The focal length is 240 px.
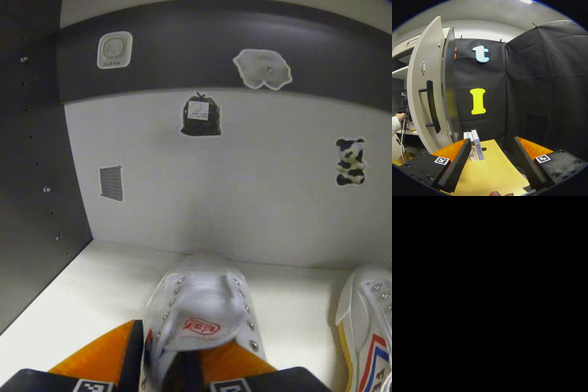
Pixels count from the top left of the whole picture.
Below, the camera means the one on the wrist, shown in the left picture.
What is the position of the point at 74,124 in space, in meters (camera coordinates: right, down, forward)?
(-0.125, -0.089, 0.214)

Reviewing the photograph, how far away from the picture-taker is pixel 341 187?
7.45 inches

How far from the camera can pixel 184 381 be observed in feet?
0.218

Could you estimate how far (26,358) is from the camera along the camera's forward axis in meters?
0.113

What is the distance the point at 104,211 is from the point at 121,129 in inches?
4.54

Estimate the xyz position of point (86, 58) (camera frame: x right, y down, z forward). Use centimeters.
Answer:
(-9.8, -15.7, 17.3)

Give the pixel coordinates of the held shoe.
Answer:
(198,313)

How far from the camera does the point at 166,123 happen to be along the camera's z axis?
0.646 feet

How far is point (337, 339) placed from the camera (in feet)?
0.483

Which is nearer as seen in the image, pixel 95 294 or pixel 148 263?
pixel 95 294

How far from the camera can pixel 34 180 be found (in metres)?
0.189

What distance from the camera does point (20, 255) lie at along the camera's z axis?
171mm

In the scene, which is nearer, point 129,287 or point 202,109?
point 202,109

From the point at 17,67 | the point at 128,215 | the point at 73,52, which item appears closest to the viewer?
the point at 17,67

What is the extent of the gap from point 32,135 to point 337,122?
0.275 metres

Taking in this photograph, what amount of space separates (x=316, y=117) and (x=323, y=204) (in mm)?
92

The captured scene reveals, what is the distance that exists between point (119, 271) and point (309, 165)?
23.4 cm

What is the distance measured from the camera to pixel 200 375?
70mm
